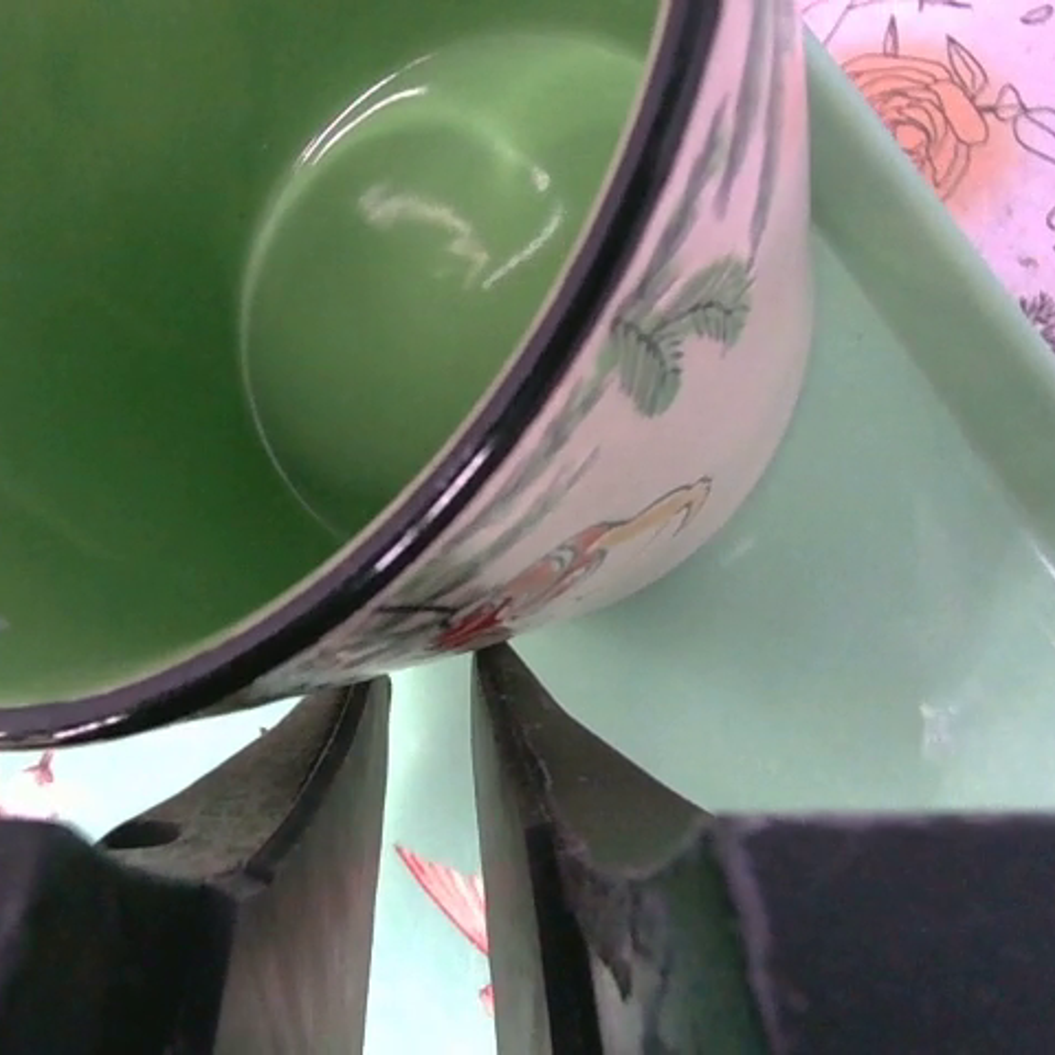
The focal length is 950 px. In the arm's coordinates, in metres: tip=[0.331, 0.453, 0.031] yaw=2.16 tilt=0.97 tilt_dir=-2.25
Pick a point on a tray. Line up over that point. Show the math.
Tray: at (950, 636)
Going straight down, the gripper lands at: (428, 655)
Offset right in the picture ~ 0.074 m
Offset up in the picture ~ 0.003 m
Picture right, in the arm's axes = (cos(yaw), sin(yaw)) = (cos(2.16), sin(2.16)) = (-0.556, 0.831)
Picture up, in the arm's axes = (-sin(yaw), cos(yaw)) = (-0.831, -0.556)
Move = offset right * picture right + offset up * picture up = 0.074 * (-0.556, 0.831) + 0.003 * (-0.831, -0.556) = (-0.044, 0.060) m
Goal = tip + move = (0.331, 0.453) + (-0.044, 0.060) = (0.287, 0.513) m
Length of the move = sqrt((-0.044)**2 + 0.060**2) = 0.074 m
Lined up before moving (within 0.02 m)? 0.074 >= 0.02, so no
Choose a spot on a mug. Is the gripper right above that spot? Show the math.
Mug: at (194, 352)
Going straight down, the gripper lands at: (428, 655)
Offset right in the picture ~ -0.035 m
Offset up in the picture ~ 0.048 m
Picture right, in the arm's axes = (cos(yaw), sin(yaw)) = (cos(2.16), sin(2.16)) = (-0.556, 0.831)
Picture up, in the arm's axes = (-sin(yaw), cos(yaw)) = (-0.831, -0.556)
Move = offset right * picture right + offset up * picture up = -0.035 * (-0.556, 0.831) + 0.048 * (-0.831, -0.556) = (-0.020, -0.056) m
Goal = tip + move = (0.331, 0.453) + (-0.020, -0.056) = (0.311, 0.397) m
Length of the move = sqrt((-0.020)**2 + (-0.056)**2) = 0.059 m
Lined up (within 0.02 m)? 0.059 >= 0.02, so no
